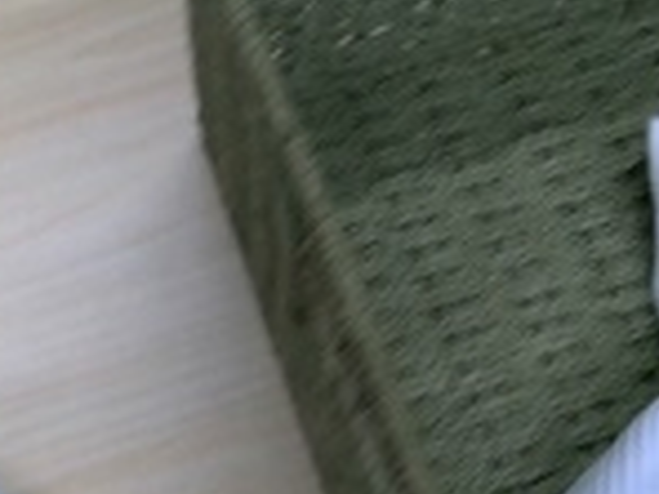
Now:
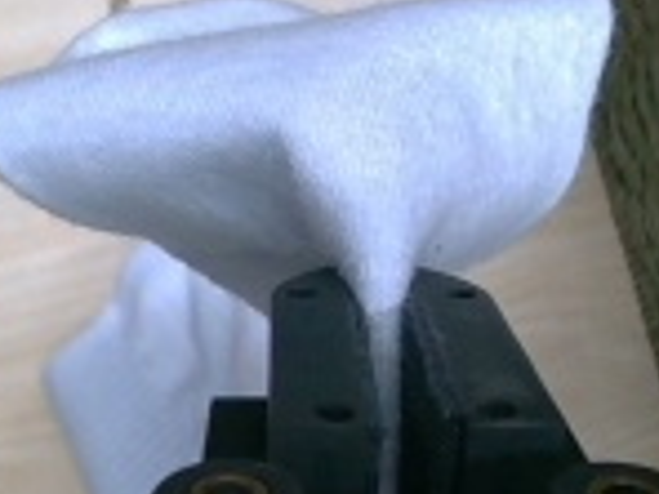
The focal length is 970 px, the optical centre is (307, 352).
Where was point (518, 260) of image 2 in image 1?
[209, 471]
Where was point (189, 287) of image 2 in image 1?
out of view
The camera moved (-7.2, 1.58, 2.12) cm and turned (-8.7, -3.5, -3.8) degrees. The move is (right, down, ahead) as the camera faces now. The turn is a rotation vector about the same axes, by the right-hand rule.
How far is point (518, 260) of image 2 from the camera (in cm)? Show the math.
Same point in image 1: (209, 471)
Lens distortion: small
Corrected for the turn = (209, 471) rotated by (8.7, 3.5, 3.8) degrees = (266, 318)
Parallax in x = 266 - 518 = -252 px
Pixels from centre = 266 - 307 = -41 px
Depth = (focal length * move right - pixels from centre * move ahead) / parallax = (970 * (-7.2) - (-41) * 2.12) / (-252) = (-6984 - (-86.92)) / (-252) = -6897.08 / (-252) = 27.4 cm
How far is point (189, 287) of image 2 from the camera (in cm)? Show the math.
Same point in image 1: out of view, so can't triangulate
Estimated depth ~ 26.7 cm
